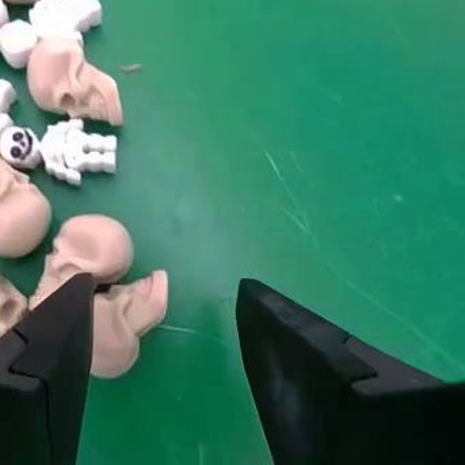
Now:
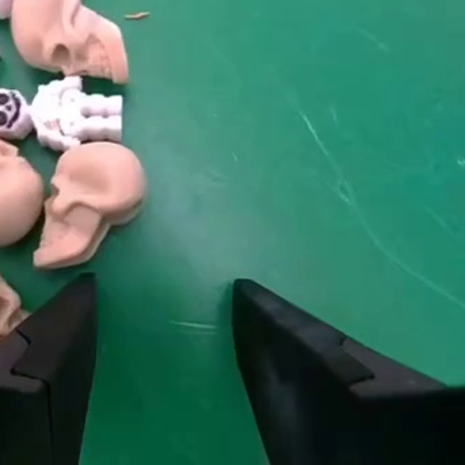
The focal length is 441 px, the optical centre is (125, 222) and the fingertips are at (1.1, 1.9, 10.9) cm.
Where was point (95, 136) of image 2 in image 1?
[93, 168]
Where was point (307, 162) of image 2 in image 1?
[269, 194]
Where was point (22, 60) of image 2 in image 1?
[35, 103]
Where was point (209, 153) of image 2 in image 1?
[187, 185]
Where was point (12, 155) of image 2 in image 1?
[25, 182]
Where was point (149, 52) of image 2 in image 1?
[141, 98]
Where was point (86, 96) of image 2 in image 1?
[86, 136]
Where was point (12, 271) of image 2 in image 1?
[21, 279]
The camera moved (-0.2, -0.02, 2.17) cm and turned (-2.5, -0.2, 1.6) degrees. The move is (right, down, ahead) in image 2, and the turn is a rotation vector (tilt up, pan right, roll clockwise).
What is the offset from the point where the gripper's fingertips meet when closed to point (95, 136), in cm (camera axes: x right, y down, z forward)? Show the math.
In image 1: (93, 168)
Lens distortion: small, but the parallax is too slight for a reliable depth
Depth: about 10.4 cm
Right of the camera = (x - centre x) * depth / focal length = (95 - 125) * 10.4 / 441 = -0.7 cm
Down from the camera = (y - centre y) * depth / focal length = (136 - 222) * 10.4 / 441 = -2.0 cm
Offset = (right, down, depth) - fingertips = (-0.7, -2.0, 10.4) - (1.1, 1.9, 10.9) = (-1.8, -3.9, -0.5) cm
Between the fingers? no
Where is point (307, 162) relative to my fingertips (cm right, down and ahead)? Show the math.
In image 1: (269, 194)
Lens distortion: small
Corrected for the turn = (269, 194) rotated by (2.5, 0.2, -1.6) degrees = (270, 171)
Disparity in x = 270 - 307 = -37 px
Pixels from centre = 270 - 125 = 145 px
Depth = (focal length * move right - pixels from centre * move ahead) / disparity = (441 * (-0.2) - 145 * 2.17) / (-37) = (-88.2 - 314.65) / (-37) = -402.85 / (-37) = 10.9 cm
Right of the camera = (x - centre x) * depth / focal length = (307 - 125) * 10.9 / 441 = 4.5 cm
Down from the camera = (y - centre y) * depth / focal length = (162 - 222) * 10.9 / 441 = -1.5 cm
Offset = (right, down, depth) - fingertips = (4.5, -1.5, 10.9) - (1.1, 1.9, 10.9) = (3.4, -3.4, 0.0) cm
Between the fingers? no
